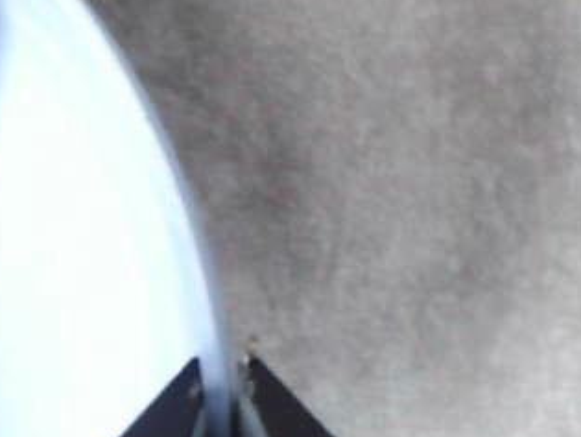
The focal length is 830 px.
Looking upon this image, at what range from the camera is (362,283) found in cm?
22.4

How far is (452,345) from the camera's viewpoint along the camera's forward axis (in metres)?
0.21

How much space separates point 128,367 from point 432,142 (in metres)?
0.11

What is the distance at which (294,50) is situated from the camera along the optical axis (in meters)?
0.24

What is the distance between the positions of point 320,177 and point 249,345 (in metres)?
0.05

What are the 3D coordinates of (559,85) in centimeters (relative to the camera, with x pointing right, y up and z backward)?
(6.5, 3.2, -20.7)

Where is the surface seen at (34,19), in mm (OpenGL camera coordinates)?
(-46, 36, -146)

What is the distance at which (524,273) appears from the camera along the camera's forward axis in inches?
8.16

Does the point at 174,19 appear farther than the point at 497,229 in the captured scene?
Yes

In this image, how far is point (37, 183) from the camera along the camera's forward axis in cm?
15.6

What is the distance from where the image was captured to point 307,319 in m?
0.23

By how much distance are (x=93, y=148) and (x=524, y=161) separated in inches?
4.38

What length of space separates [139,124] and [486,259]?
12.2 centimetres

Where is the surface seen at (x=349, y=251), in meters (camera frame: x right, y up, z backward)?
(0.016, -0.009, -0.227)

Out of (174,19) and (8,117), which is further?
(174,19)

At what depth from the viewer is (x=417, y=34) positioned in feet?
0.73

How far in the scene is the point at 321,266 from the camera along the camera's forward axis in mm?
230

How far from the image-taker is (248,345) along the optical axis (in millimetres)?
238

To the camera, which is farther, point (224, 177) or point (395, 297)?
point (224, 177)

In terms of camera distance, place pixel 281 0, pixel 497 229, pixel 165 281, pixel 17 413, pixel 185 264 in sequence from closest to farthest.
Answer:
pixel 185 264 → pixel 165 281 → pixel 17 413 → pixel 497 229 → pixel 281 0

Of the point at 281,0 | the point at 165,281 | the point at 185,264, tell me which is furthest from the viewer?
the point at 281,0

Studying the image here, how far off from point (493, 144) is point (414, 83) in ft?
0.09

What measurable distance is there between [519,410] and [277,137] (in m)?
0.10
